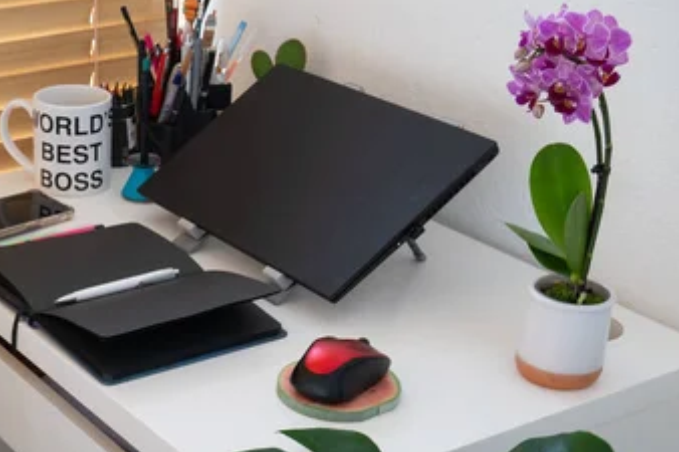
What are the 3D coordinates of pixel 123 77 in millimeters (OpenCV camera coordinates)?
(-272, -187, 1622)

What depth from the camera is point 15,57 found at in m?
1.51

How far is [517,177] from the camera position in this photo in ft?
4.22

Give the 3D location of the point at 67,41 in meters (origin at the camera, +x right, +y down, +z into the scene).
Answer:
(-0.33, -0.22, 1.55)

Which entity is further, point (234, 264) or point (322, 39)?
point (322, 39)

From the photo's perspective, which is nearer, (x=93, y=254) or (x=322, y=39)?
(x=93, y=254)

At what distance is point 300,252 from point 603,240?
0.29 m

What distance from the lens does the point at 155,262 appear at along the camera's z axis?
117cm

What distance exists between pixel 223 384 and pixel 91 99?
488 millimetres

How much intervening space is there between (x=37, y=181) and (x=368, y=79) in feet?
1.24

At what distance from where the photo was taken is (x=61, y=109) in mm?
1319

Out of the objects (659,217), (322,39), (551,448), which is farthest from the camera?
(322,39)

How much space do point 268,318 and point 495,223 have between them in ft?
1.04

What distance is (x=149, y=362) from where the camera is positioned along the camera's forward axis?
103 centimetres

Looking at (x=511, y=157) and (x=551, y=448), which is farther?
(x=511, y=157)

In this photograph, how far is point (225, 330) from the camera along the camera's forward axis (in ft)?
3.56

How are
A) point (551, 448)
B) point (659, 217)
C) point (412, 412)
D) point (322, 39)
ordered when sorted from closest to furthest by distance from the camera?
point (551, 448)
point (412, 412)
point (659, 217)
point (322, 39)

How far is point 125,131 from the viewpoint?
1.42 m

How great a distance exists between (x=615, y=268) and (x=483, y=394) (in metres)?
0.26

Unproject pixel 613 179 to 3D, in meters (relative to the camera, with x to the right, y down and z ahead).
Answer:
(0.25, -0.04, 1.19)

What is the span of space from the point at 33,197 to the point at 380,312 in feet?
1.32

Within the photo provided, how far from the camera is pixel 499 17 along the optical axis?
1267mm

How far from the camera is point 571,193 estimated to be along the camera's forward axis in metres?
1.03
